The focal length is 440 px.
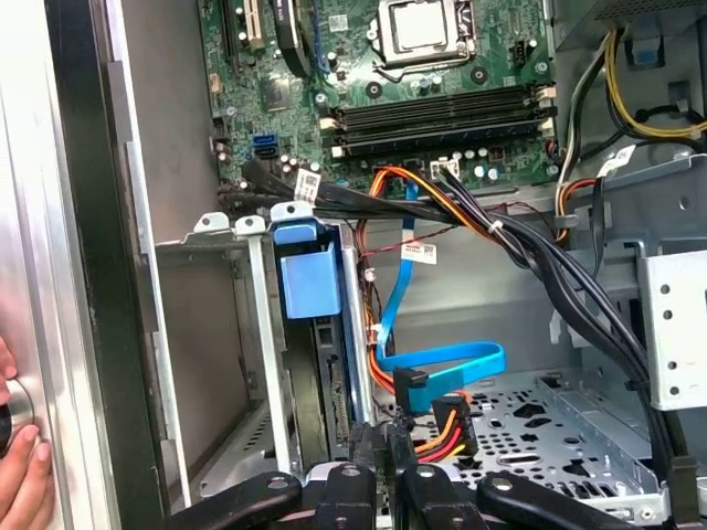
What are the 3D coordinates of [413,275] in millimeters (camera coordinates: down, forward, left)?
(3, 336, -47)

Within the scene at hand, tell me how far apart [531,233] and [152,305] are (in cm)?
20.2

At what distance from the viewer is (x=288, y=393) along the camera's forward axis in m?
0.192

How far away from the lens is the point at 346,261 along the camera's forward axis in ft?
0.625

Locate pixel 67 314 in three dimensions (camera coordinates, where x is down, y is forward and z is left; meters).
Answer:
(0.035, 0.356, 0.233)

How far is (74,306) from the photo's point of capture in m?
0.355

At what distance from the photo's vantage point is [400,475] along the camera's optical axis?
0.114 metres

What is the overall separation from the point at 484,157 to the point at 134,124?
0.227 metres

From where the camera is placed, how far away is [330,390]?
0.620ft

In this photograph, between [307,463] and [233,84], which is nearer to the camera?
[307,463]

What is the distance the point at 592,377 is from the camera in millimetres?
303

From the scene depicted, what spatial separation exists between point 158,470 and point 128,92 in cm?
15.1

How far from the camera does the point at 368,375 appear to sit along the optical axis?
19.4cm

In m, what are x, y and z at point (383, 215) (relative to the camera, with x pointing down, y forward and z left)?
(-0.033, 0.266, -0.019)

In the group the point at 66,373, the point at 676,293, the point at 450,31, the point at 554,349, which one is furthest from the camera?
the point at 66,373

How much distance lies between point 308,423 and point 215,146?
0.698ft

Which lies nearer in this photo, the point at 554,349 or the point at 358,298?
the point at 358,298

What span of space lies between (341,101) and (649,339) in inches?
9.52

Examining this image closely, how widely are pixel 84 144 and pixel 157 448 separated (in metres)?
0.123

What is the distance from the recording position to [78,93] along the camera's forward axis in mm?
166

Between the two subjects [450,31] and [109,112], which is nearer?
[109,112]

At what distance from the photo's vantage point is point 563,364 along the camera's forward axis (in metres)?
0.330

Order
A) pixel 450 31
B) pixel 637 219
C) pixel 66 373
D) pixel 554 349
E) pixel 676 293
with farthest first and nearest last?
pixel 66 373 → pixel 554 349 → pixel 450 31 → pixel 637 219 → pixel 676 293
